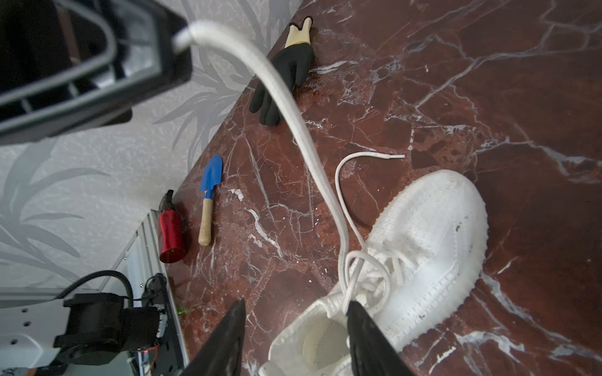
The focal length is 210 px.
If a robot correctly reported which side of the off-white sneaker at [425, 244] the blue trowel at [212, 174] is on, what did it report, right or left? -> left
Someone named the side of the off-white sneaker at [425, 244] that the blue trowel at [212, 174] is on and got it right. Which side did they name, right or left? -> left
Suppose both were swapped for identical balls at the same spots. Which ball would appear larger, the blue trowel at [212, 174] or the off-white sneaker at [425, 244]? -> the off-white sneaker
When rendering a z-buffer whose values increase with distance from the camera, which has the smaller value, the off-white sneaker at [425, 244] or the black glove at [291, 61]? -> the off-white sneaker
